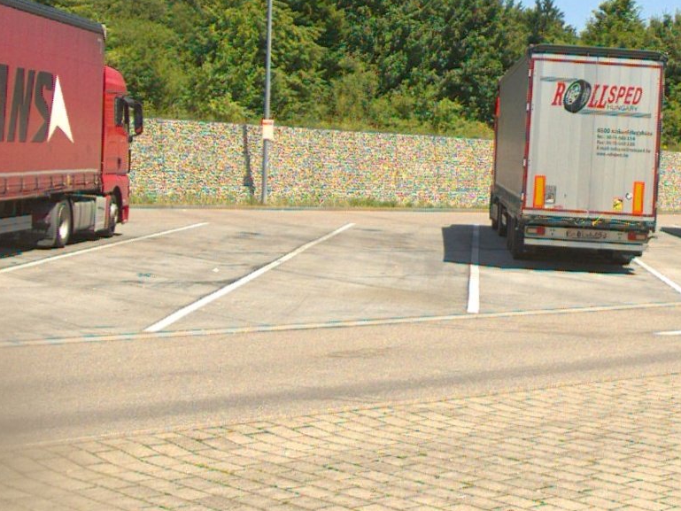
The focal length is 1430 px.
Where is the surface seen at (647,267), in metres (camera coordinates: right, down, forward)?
(6.12, 0.24, 28.12)

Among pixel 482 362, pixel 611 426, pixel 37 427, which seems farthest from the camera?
pixel 482 362

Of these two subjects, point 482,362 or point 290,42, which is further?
point 290,42

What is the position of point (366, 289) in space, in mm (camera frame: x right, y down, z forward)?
(388, 477, 21485)

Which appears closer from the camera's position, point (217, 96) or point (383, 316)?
point (383, 316)

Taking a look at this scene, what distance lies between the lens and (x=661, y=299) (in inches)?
852

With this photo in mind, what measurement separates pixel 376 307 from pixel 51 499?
41.0 ft

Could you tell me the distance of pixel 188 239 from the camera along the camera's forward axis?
102 feet

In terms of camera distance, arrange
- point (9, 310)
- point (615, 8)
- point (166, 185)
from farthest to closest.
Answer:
point (615, 8), point (166, 185), point (9, 310)

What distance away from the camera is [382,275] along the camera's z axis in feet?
78.1

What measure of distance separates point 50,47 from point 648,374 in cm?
1666

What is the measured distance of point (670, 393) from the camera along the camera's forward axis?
1008cm

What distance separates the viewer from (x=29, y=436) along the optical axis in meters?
8.90

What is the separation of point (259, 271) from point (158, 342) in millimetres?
8935

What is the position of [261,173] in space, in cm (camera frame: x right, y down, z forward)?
(-265, -269, 4923)

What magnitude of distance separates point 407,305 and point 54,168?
29.4 ft

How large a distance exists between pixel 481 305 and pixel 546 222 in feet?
23.6

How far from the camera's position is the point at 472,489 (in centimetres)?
686

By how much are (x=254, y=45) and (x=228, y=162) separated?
208 inches

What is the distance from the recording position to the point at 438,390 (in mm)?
10968

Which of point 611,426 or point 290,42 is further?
point 290,42

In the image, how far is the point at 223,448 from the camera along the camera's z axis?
7.79 meters

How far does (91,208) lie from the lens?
28475 millimetres
